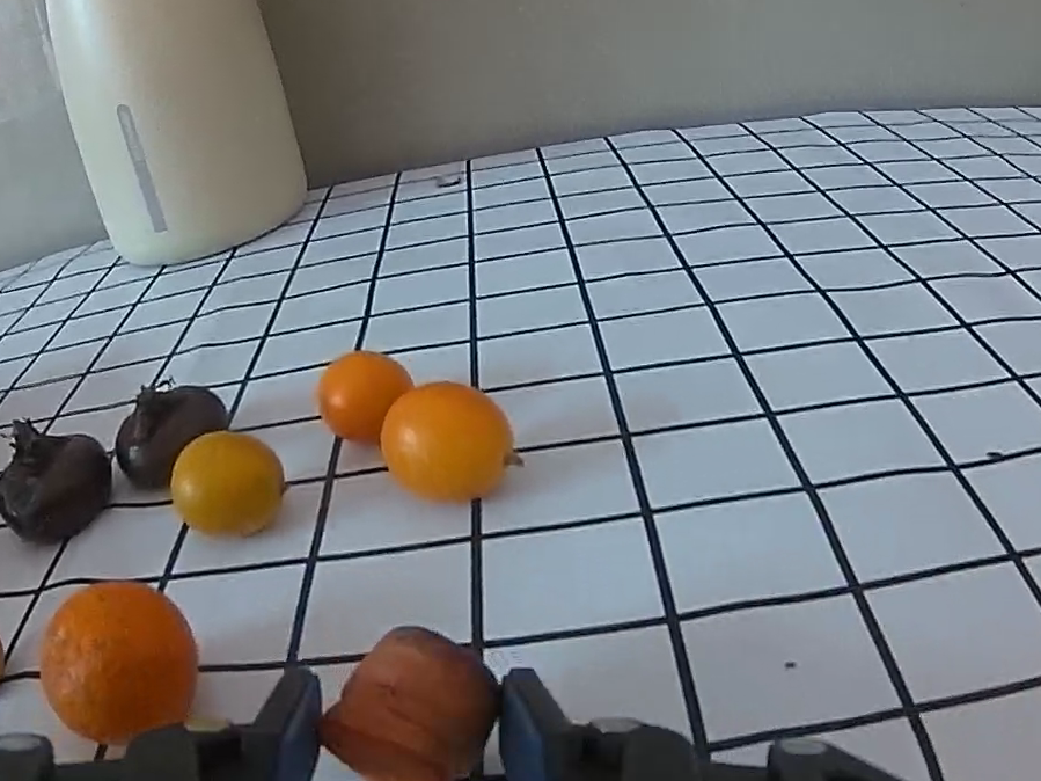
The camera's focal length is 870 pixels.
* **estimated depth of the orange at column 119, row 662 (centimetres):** 18.0
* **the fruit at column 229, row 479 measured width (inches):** 1.3
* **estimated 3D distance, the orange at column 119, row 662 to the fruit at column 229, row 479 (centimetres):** 7.7
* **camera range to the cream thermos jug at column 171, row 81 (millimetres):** 428
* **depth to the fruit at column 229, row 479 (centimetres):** 24.4
